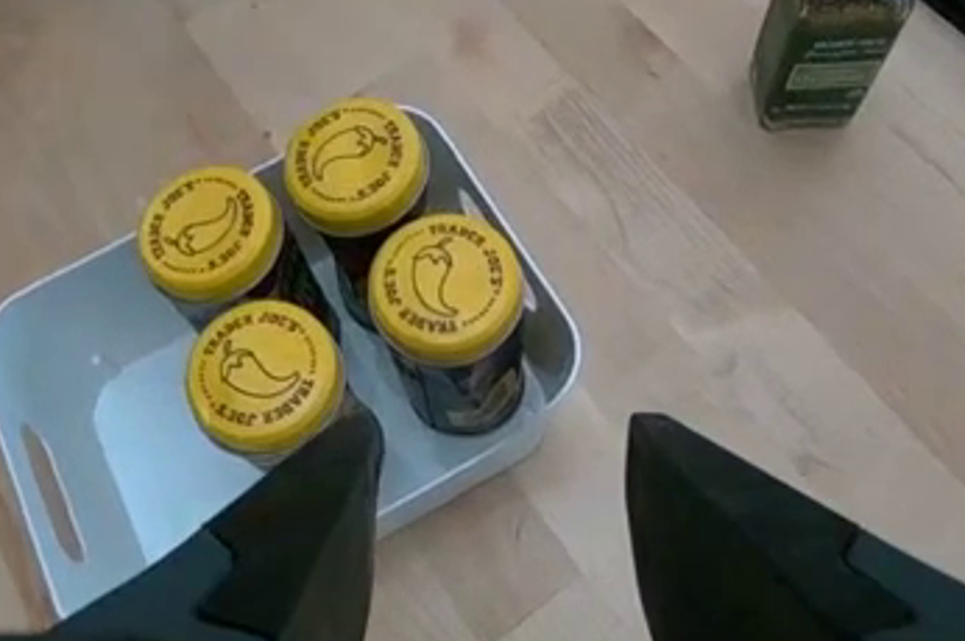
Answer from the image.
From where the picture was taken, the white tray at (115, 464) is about 39.2 centimeters away.
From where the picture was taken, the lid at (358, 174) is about 30.5 centimeters away.
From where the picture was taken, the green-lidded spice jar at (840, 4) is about 34.3 centimeters away.
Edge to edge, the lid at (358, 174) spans 4.8 centimeters.
